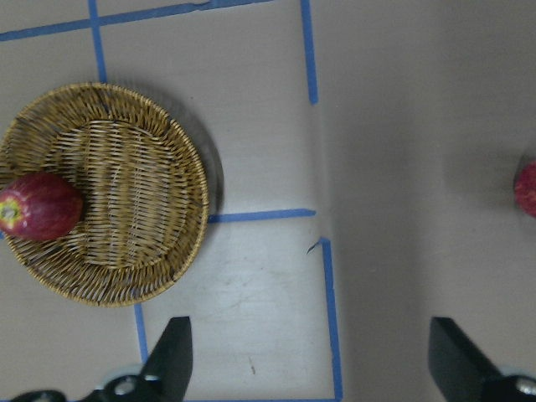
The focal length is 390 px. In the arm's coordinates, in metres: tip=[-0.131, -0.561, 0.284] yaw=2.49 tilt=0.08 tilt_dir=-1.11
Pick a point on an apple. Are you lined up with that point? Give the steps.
Apple: at (39, 204)
Spot straight below the gripper: (310, 192)
Error right in the picture ≈ -0.271 m
Error up in the picture ≈ -0.003 m
Picture right, in the arm's axes = (cos(yaw), sin(yaw)) = (cos(2.49), sin(2.49)) = (-0.795, 0.606)
Picture up, in the arm's axes = (-sin(yaw), cos(yaw)) = (-0.606, -0.795)
Move = error right * picture right + error up * picture up = -0.271 * (-0.795, 0.606) + (-0.003) * (-0.606, -0.795) = (0.217, -0.162) m
Target = tip + move = (-0.131, -0.561) + (0.217, -0.162) = (0.086, -0.723) m
Distance to move = sqrt(0.217^2 + (-0.162)^2) = 0.271 m
Lined up (within 0.02 m)? 0.271 >= 0.02, so no
